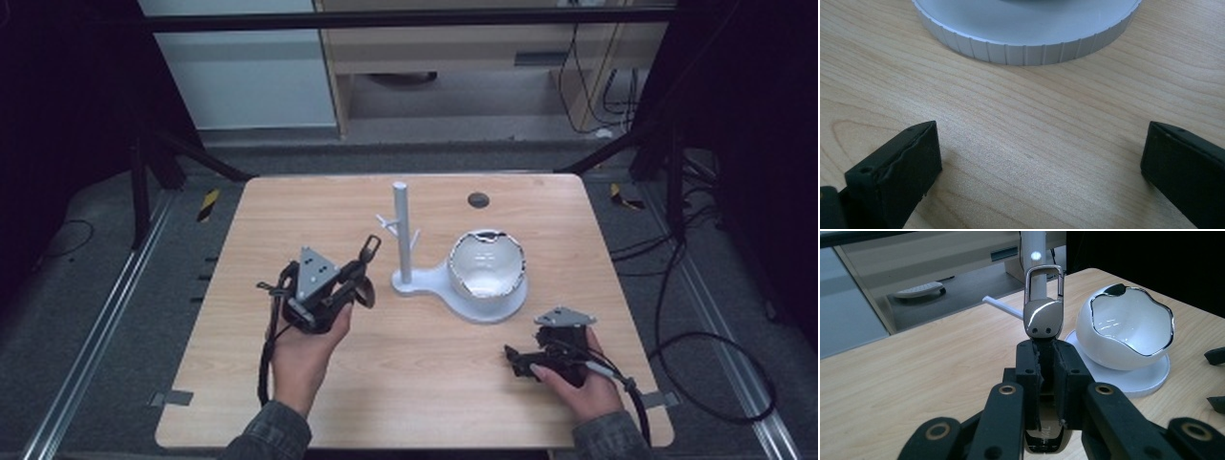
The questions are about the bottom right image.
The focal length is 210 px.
Q1. how wide the glossy white egg-shaped bowl at (1128, 334) is? Use m.
A1. approximately 0.122 metres

